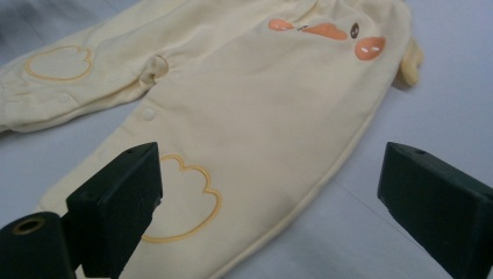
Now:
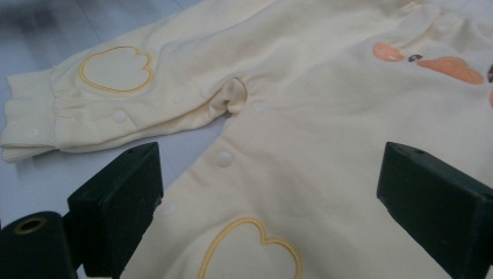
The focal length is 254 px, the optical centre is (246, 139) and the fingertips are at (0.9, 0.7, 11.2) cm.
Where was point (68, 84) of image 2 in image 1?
[16, 77]
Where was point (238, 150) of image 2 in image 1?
[160, 106]
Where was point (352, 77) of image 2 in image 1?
[253, 46]
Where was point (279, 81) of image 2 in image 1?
[197, 57]
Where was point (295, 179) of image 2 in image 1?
[207, 123]
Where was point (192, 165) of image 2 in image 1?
[123, 122]
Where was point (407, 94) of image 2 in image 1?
[294, 53]
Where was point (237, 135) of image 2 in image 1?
[159, 96]
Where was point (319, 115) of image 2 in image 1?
[227, 76]
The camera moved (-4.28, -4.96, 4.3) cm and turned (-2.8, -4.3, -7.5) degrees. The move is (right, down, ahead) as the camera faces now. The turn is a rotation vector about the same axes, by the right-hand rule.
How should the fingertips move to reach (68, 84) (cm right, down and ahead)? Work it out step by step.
Same point in image 1: (16, 77)
Lens distortion: small
With the camera's turn undone = (16, 77) rotated by (2.8, 4.3, 7.5) degrees = (55, 41)
Parallax in y = 41 - 84 = -43 px
Pixels from centre = 41 - 139 = -98 px
Depth = (focal length * move down - pixels from centre * move ahead) / parallax = (254 * (-4.96) - (-98) * 4.3) / (-43) = (-1259.84 - (-421.4)) / (-43) = -838.44 / (-43) = 19.5 cm
Right of the camera ≈ -13.8 cm
Down from the camera ≈ -4.3 cm
From the fingertips = (right, down, depth) - fingertips = (-13.8, -4.3, 19.5) - (0.9, 0.7, 11.2) = (-14.7, -5.0, 8.3) cm
Between the fingers? no
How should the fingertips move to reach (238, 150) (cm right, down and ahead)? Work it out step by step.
Same point in image 1: (160, 106)
Lens distortion: small
With the camera's turn undone = (160, 106) rotated by (2.8, 4.3, 7.5) degrees = (186, 85)
Parallax in y = 85 - 150 = -65 px
Pixels from centre = 85 - 139 = -54 px
Depth = (focal length * move down - pixels from centre * move ahead) / parallax = (254 * (-4.96) - (-54) * 4.3) / (-65) = (-1259.84 - (-232.2)) / (-65) = -1027.64 / (-65) = 15.8 cm
Right of the camera = (x - centre x) * depth / focal length = (238 - 246) * 15.8 / 254 = -0.5 cm
Down from the camera = (y - centre y) * depth / focal length = (150 - 139) * 15.8 / 254 = 0.7 cm
From the fingertips = (right, down, depth) - fingertips = (-0.5, 0.7, 15.8) - (0.9, 0.7, 11.2) = (-1.4, 0.0, 4.6) cm
Between the fingers? no
